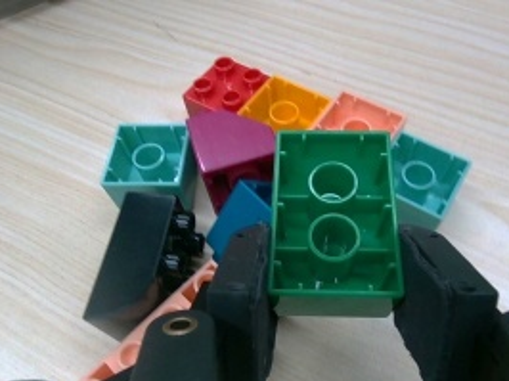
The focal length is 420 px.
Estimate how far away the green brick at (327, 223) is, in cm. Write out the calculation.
Actual size ≈ 2.7 cm
Endpoints: (272, 223), (395, 223)
Apparent size = 395 - 272 = 123 px
Distance from the camera = focal length · actual size / apparent size = 420 · 2.7 / 123 = 9.2 cm
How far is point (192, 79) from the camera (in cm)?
22.4
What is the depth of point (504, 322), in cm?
6.7
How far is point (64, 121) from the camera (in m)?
0.210
